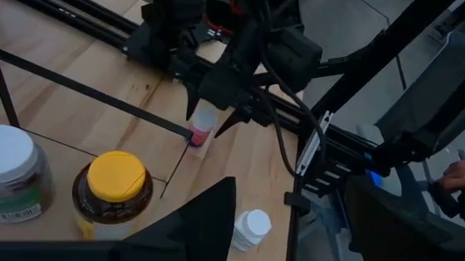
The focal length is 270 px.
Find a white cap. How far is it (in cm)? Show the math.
Location: (18, 152)
Endpoints: (18, 129), (18, 177)
Apparent span = 177 - 129 = 48 px
Physical span: about 4.4 cm
Depth = focal length * physical span / apparent span = 270 * 4.4 / 48 = 24.8 cm
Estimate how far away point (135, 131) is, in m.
0.468
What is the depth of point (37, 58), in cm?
45.3
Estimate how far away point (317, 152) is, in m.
0.658
